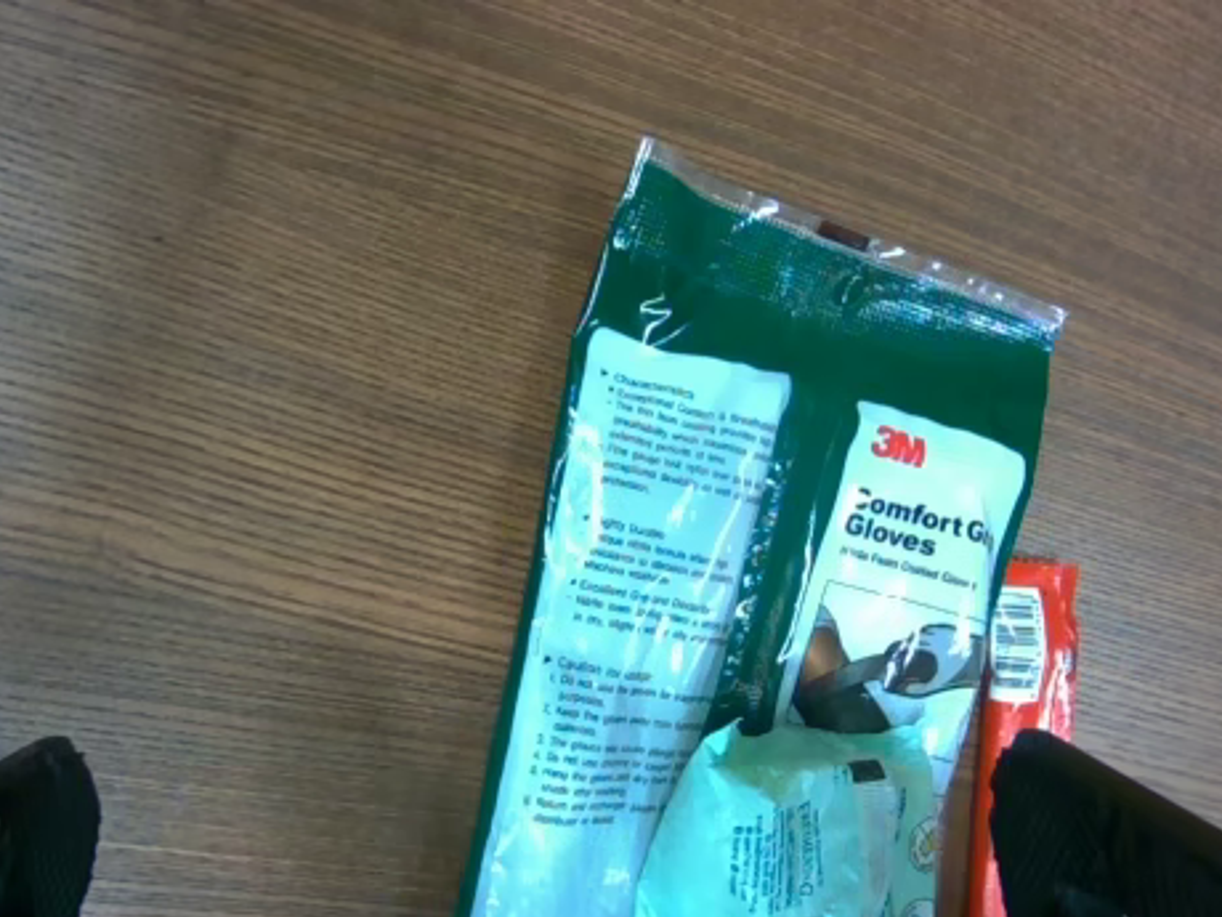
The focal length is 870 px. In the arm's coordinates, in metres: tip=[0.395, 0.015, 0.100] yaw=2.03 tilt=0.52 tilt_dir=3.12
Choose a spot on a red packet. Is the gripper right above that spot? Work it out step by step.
Red packet: at (1032, 687)
Spot straight below the gripper: (423, 625)
Offset right in the picture ≈ 0.171 m
Offset up in the picture ≈ -0.023 m
Picture right, in the arm's axes = (cos(yaw), sin(yaw)) = (cos(2.03), sin(2.03)) = (-0.443, 0.896)
Picture up, in the arm's axes = (-sin(yaw), cos(yaw)) = (-0.896, -0.443)
Move = offset right × picture right + offset up × picture up = 0.171 × (-0.443, 0.896) + (-0.023) × (-0.896, -0.443) = (-0.055, 0.163) m
Goal = tip + move = (0.395, 0.015) + (-0.055, 0.163) = (0.340, 0.178) m
Length of the move = √((-0.055)² + 0.163²) = 0.172 m
Lined up (within 0.02 m)? 0.172 ≥ 0.02, so no
